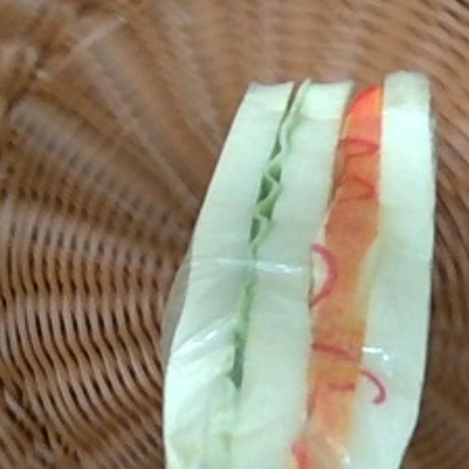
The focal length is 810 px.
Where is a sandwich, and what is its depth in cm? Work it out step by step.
Location: (303, 382)
Edges: (166, 416), (414, 432)
Apparent size = √((414 − 166)² + (432 − 416)²) = 249 px
Actual size ≈ 4.3 cm
Distance from the camera = focal length × actual size / apparent size = 810 × 4.3 / 249 = 14.0 cm
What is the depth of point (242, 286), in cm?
14.9
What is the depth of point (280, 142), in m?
0.170
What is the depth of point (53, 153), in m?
0.260
